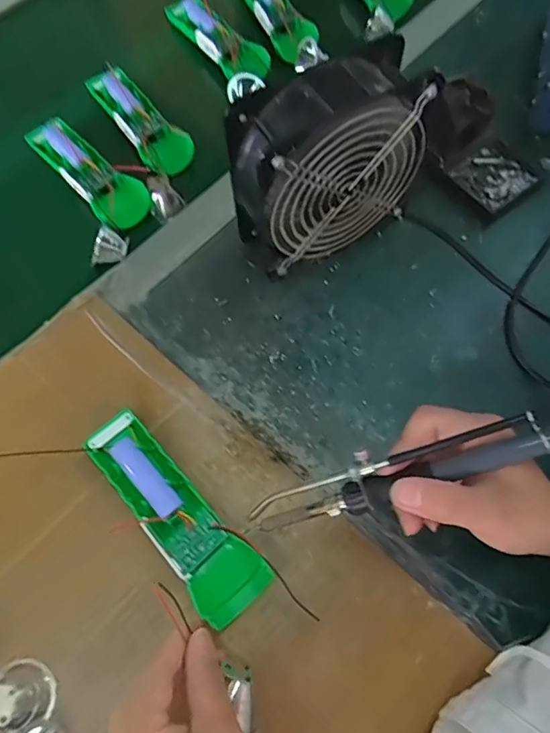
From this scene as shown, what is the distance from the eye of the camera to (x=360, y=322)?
0.42 m

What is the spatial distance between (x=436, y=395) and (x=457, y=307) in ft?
0.28

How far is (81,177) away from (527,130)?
0.41 metres

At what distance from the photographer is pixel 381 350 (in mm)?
414

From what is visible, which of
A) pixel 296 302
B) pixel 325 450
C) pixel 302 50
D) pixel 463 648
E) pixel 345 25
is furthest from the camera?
pixel 345 25

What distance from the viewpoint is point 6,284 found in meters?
0.82

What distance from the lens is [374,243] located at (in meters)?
0.45

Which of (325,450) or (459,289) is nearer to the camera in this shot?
(325,450)

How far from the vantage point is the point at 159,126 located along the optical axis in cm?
47.5

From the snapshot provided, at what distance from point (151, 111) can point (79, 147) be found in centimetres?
7.5

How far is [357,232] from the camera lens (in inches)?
17.07

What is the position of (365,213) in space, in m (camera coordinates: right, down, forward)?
(0.073, -0.124, 0.414)

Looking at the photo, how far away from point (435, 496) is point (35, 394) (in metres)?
0.30

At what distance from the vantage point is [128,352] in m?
0.41

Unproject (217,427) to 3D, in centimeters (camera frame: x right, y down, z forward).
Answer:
(-4.4, 4.7, 38.8)

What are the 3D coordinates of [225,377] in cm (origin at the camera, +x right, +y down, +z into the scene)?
(-4.0, 0.9, 41.0)

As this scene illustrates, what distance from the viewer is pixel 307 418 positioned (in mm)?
397

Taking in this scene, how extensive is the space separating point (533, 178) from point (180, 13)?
387 millimetres

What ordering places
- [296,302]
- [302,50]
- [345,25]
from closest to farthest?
[296,302] < [302,50] < [345,25]

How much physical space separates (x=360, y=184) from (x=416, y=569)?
279mm

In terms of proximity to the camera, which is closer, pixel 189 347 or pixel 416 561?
pixel 416 561

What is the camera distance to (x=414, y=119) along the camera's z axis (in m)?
0.35
